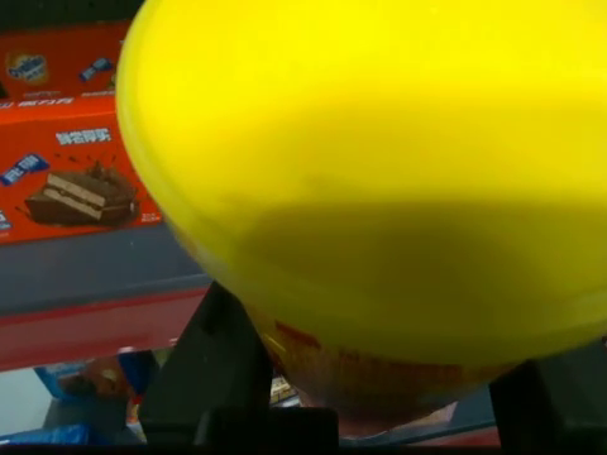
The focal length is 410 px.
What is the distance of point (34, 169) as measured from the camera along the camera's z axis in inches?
11.44

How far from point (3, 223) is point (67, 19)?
0.756 ft

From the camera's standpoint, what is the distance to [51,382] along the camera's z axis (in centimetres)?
57.4

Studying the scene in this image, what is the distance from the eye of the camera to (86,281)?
0.296 meters

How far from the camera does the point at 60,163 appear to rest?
0.289 metres

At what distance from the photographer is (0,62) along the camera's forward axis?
406 millimetres

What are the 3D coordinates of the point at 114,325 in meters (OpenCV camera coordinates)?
(-0.124, 0.065, 0.281)

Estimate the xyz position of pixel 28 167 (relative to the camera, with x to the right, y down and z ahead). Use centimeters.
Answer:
(-18.2, -4.0, 28.9)

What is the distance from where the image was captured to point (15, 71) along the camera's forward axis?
0.411m

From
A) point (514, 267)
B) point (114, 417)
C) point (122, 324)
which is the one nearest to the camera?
point (514, 267)

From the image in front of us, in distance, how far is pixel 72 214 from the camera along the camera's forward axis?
1.035 feet

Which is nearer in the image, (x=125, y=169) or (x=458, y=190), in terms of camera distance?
(x=458, y=190)

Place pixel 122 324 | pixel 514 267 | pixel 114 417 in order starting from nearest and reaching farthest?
pixel 514 267
pixel 122 324
pixel 114 417

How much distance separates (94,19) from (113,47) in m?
0.048

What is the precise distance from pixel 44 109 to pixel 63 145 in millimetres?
24

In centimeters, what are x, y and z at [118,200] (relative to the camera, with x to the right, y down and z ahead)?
(-13.4, -1.9, 31.2)

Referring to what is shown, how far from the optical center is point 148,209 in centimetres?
32.2

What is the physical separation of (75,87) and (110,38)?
0.062 metres

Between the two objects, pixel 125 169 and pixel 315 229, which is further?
pixel 125 169

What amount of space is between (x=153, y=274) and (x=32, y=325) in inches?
3.09

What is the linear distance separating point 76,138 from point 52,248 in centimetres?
9.3

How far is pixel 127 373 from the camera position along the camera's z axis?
21.67 inches

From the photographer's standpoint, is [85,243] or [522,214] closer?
[522,214]
